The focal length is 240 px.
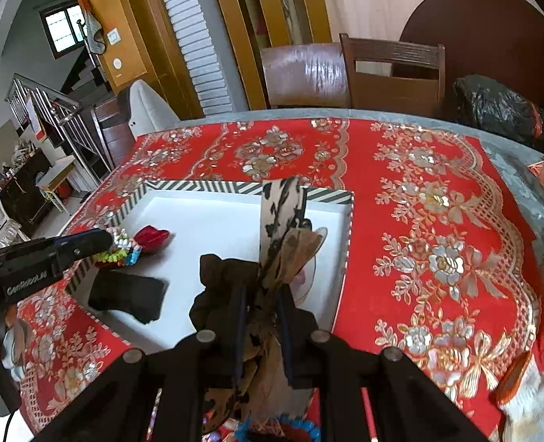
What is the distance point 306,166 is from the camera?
1.199 ft

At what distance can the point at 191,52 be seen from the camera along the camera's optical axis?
89.4 cm

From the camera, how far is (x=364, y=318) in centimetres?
19.4

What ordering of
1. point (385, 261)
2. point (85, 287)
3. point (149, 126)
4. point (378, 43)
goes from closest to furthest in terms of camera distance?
point (385, 261) → point (85, 287) → point (378, 43) → point (149, 126)

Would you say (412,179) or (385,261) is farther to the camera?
(412,179)

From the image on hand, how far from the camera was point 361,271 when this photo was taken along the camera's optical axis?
0.747 feet

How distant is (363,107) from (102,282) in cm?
89.1

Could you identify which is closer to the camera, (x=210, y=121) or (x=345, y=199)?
(x=345, y=199)

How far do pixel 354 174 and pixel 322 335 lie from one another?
29.6cm

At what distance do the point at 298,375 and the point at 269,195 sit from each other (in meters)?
0.084

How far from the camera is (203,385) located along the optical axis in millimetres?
60

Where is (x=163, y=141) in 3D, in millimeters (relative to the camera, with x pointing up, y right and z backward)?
(216, -288, -569)

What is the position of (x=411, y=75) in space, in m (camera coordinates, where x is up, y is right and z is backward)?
(0.568, 0.554, -0.689)

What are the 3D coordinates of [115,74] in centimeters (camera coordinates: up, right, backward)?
(83.8, -86.1, -93.9)

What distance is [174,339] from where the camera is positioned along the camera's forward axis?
8.06 inches

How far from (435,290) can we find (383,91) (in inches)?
29.81

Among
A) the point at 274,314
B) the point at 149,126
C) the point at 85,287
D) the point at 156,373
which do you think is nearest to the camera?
the point at 156,373

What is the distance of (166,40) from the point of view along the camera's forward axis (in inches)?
32.67

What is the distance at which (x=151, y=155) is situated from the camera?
1.735ft

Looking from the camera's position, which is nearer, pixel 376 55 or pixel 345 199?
pixel 345 199

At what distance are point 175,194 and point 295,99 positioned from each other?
758mm

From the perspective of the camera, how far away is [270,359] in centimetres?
10.9

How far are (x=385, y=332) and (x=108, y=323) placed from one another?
0.306 m
